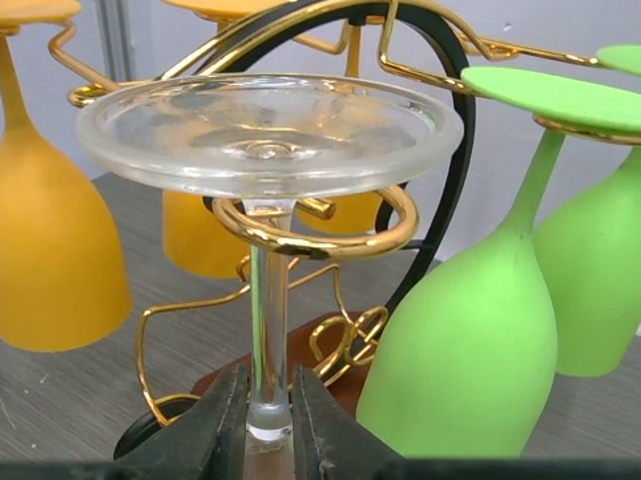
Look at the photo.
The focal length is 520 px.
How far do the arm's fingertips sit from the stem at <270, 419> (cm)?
Close to 2.1 cm.
